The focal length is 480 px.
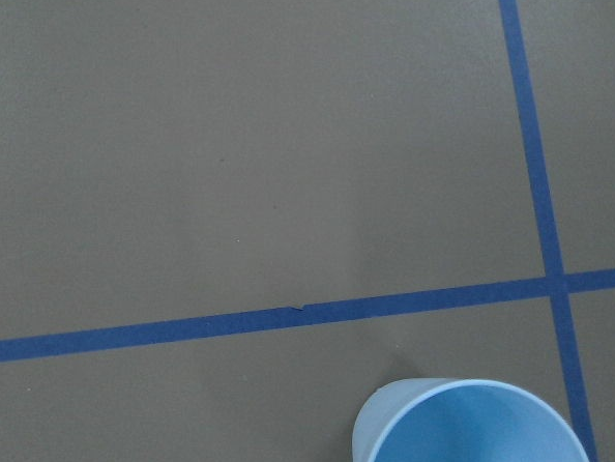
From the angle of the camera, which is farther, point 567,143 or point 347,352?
point 567,143

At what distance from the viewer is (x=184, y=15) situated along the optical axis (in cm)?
25.7

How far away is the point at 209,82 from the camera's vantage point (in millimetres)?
253

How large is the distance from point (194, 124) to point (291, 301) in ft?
0.340

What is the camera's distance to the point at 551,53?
0.265 metres

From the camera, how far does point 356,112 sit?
0.836 ft

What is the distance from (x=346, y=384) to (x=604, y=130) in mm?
196

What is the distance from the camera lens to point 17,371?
0.751 feet

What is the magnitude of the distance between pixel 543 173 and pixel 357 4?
0.135m

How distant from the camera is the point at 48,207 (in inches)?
9.44

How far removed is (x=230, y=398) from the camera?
0.232 meters

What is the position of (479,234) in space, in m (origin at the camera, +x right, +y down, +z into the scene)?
(0.090, 0.002, 0.249)

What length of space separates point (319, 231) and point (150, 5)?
0.150m

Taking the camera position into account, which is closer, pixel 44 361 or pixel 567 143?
pixel 44 361

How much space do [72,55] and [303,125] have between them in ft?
0.409

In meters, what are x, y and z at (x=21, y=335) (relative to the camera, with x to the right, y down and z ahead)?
(-0.137, 0.050, 0.231)

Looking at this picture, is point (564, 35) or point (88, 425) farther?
point (564, 35)

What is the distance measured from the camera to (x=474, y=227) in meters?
0.250

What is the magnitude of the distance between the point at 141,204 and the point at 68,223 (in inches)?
1.42

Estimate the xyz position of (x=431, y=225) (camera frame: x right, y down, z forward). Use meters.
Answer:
(0.064, -0.003, 0.249)

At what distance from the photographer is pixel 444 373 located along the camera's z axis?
0.239 meters
